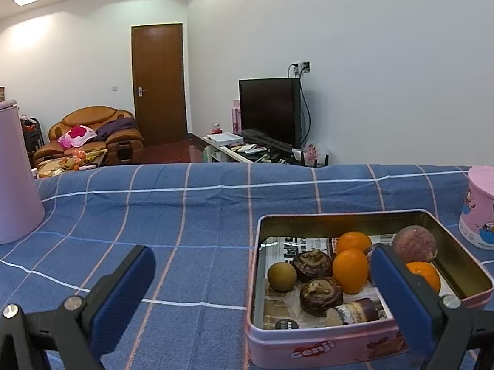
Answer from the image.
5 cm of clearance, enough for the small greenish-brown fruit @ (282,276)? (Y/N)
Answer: Y
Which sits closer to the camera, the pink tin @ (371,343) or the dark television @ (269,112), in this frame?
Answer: Checking the pink tin @ (371,343) against the dark television @ (269,112), the one with less depth is the pink tin.
